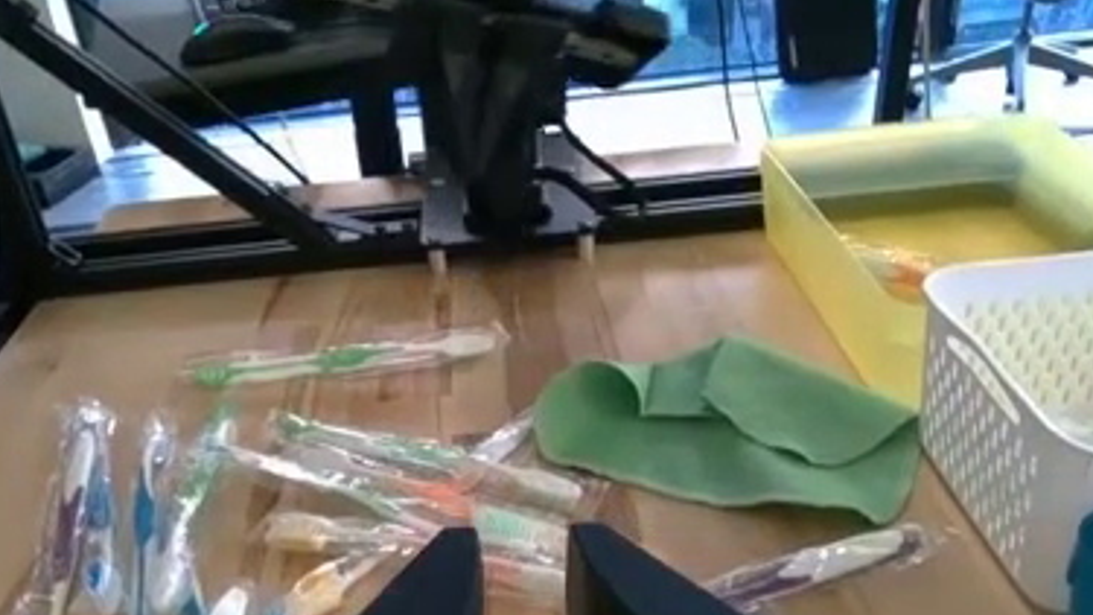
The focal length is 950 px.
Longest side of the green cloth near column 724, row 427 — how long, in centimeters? ~18.1 centimeters
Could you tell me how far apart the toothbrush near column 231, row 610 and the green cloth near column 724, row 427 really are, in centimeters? ~25.7 centimeters
